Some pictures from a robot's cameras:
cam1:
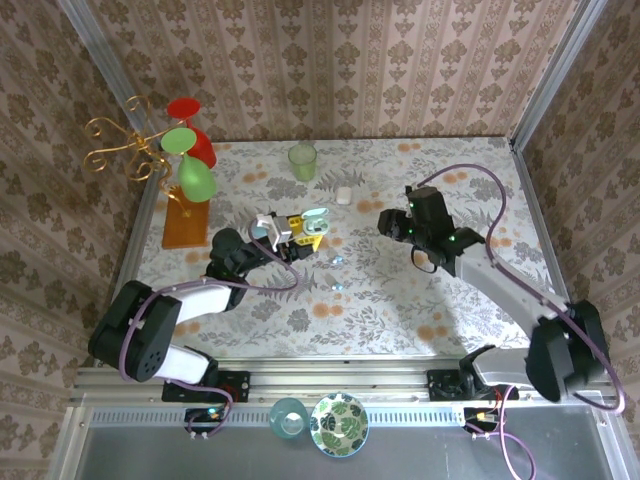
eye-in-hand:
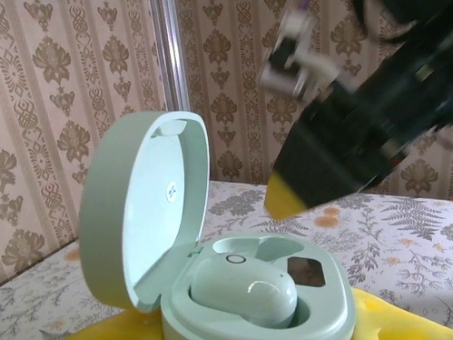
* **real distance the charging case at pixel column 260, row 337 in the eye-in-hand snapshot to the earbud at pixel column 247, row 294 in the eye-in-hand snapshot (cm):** 0.9
